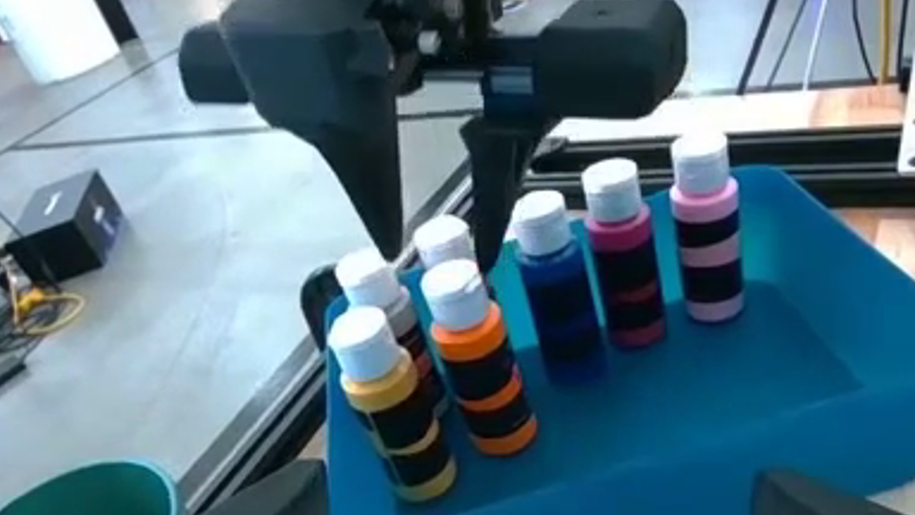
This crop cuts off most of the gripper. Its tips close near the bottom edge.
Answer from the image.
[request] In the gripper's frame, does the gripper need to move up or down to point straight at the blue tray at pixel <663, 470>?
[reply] down
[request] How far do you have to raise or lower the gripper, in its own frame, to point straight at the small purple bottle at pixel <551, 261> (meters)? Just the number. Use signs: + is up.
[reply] -0.028
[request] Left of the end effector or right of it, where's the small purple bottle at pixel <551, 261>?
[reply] right
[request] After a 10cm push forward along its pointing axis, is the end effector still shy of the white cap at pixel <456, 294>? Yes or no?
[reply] yes
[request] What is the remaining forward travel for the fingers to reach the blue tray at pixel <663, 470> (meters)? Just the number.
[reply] 0.153
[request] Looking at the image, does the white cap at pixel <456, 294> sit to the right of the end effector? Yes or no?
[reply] no
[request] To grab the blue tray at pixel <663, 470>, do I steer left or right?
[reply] right
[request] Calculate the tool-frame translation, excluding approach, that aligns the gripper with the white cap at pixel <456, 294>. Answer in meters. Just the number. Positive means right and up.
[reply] [-0.018, -0.032]
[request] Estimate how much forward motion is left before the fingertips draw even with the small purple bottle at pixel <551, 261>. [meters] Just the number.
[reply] 0.276
